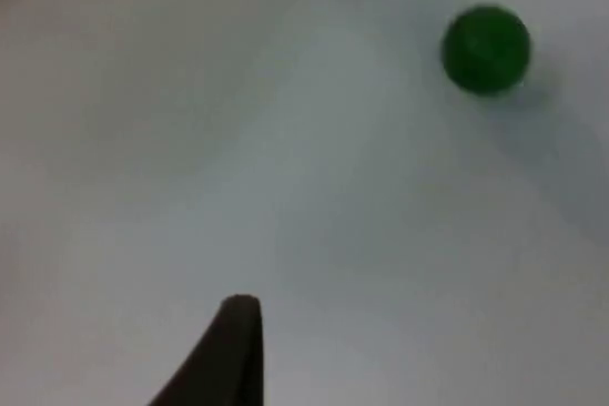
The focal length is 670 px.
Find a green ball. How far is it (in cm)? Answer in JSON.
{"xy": [486, 42], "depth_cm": 32.9}
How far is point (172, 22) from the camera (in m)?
0.396
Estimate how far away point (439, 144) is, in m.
0.367
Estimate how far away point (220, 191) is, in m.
0.371
